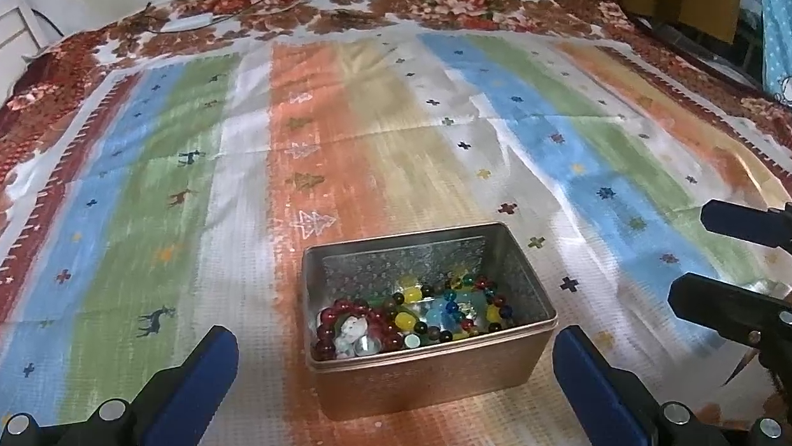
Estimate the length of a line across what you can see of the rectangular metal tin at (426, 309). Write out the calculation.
Real size ≈ 11.4 cm
Endpoints: (416, 232), (440, 404)
Apparent size = √((440 - 416)² + (404 - 232)²) = 174 px
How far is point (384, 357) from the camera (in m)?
0.189
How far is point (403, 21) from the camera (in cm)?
86.1
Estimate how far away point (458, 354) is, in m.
0.195
